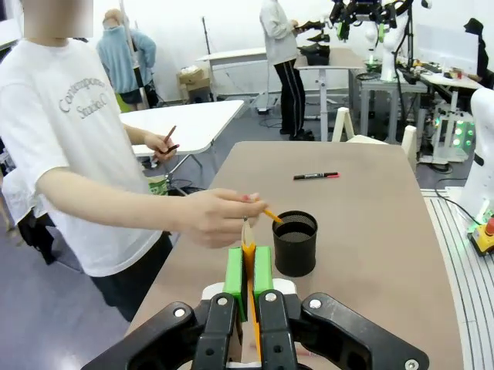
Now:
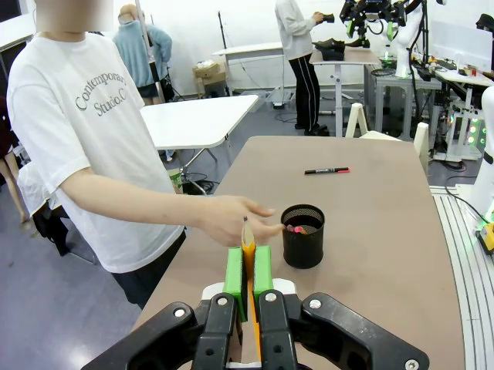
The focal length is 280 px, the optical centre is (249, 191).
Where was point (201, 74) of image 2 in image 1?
[185, 80]
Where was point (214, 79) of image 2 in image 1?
[198, 85]
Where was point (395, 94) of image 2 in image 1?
[380, 98]
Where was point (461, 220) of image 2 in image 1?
[453, 222]
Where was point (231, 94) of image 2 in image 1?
[215, 100]
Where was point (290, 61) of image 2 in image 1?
[275, 66]
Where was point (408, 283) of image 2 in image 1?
[404, 287]
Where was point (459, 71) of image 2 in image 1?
[445, 74]
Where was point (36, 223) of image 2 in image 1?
[21, 232]
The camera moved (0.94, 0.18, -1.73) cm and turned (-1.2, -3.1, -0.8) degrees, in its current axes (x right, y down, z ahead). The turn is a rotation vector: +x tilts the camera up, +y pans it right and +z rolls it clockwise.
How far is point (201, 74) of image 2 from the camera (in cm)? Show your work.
In image 1: (185, 80)
Lens distortion: too large to triangulate
Estimated depth ~ 366.4 cm
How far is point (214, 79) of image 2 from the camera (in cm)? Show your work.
In image 1: (198, 85)
Lens distortion: too large to triangulate
Estimated depth ~ 368.7 cm
